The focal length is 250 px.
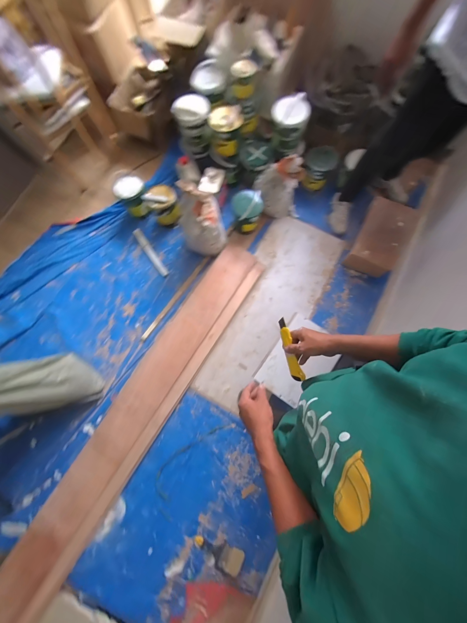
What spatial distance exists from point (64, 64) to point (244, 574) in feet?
9.022

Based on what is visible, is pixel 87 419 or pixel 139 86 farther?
pixel 139 86

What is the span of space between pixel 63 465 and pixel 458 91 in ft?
8.031

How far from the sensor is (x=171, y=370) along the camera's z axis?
149.7 cm

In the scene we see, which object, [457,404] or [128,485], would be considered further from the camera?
[128,485]

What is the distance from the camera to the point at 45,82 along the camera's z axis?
1.230m

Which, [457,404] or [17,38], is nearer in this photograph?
[457,404]

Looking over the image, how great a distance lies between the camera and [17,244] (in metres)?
1.722

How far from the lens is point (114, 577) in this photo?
4.128 feet

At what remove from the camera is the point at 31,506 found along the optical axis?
1325mm

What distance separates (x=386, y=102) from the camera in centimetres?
136.4

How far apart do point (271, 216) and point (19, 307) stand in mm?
1674

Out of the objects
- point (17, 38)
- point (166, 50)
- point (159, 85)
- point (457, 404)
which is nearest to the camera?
point (457, 404)

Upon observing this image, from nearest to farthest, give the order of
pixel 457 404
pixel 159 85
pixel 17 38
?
pixel 457 404, pixel 17 38, pixel 159 85

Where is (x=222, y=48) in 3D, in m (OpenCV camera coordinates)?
(-0.060, -1.491, 1.421)

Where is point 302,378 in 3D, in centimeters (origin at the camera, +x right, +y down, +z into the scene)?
(18.1, 17.7, 65.8)

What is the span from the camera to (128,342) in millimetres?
1506

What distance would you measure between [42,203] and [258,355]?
178.7cm

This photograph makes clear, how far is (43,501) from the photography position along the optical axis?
136.3 centimetres

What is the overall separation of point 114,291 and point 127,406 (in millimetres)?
684

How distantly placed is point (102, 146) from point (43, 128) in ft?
1.025

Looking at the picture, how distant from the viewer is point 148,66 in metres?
1.566

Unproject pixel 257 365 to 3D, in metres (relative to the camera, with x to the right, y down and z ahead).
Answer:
(0.139, 0.318, 1.472)
